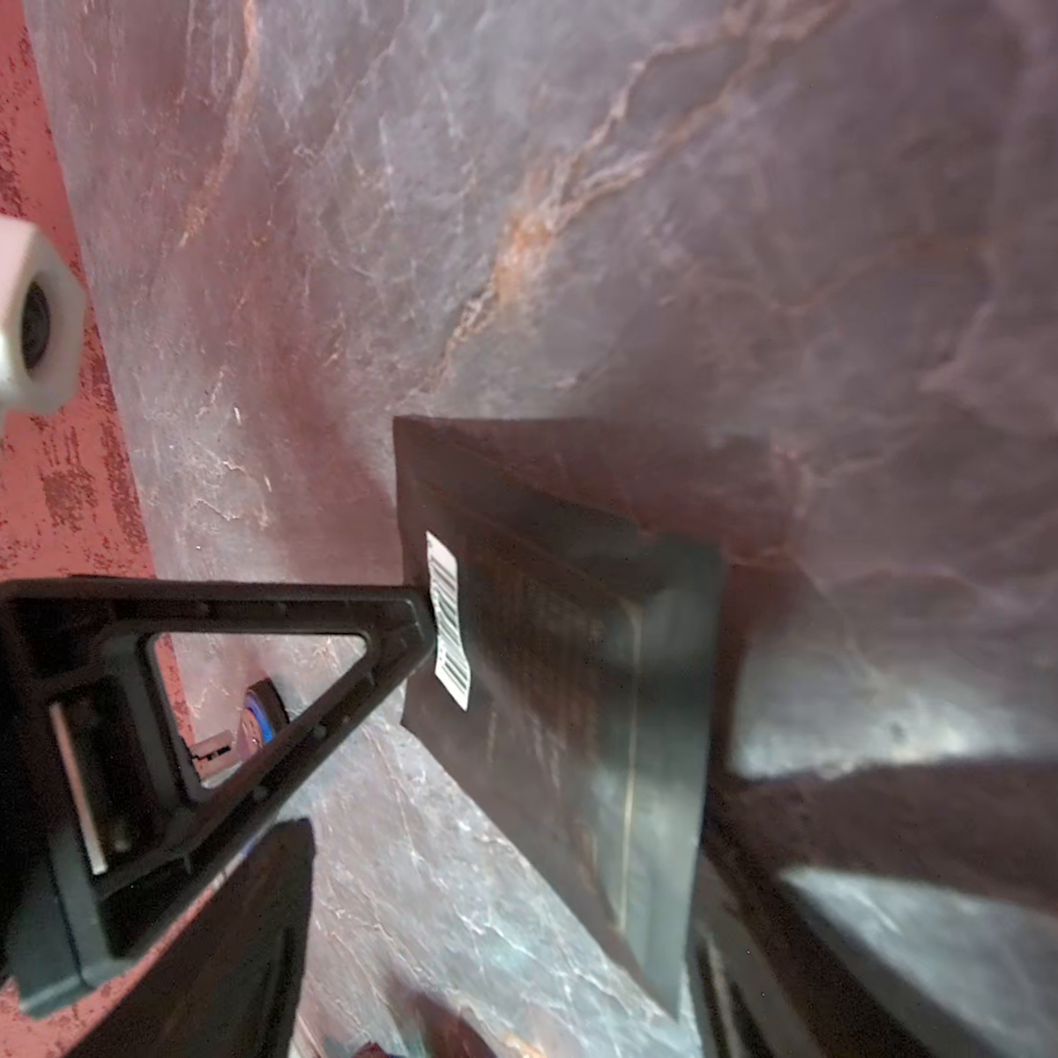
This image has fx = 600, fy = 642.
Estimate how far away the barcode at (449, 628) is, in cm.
14.0
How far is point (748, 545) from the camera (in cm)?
7.9
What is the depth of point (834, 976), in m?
0.06
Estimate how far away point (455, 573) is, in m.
0.13
